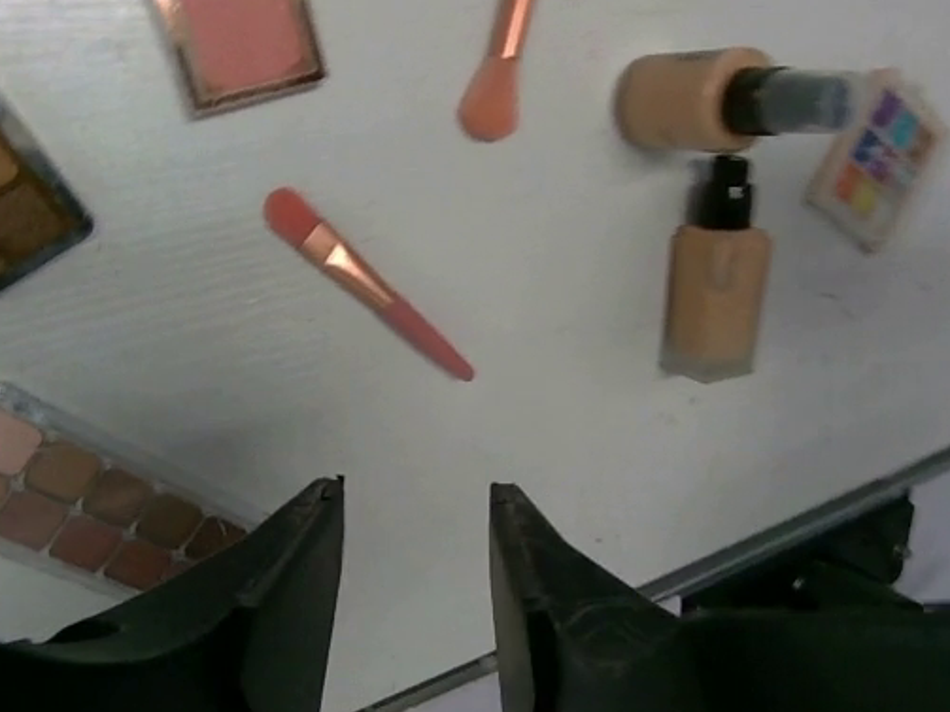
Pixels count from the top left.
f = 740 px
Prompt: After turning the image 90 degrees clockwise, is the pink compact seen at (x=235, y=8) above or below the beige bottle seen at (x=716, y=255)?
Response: above

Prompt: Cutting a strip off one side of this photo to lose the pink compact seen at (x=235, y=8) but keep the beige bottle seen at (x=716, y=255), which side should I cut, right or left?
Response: left

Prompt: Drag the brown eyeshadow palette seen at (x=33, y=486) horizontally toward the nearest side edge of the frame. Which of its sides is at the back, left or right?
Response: right

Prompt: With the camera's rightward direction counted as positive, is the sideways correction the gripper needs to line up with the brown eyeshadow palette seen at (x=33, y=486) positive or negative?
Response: negative

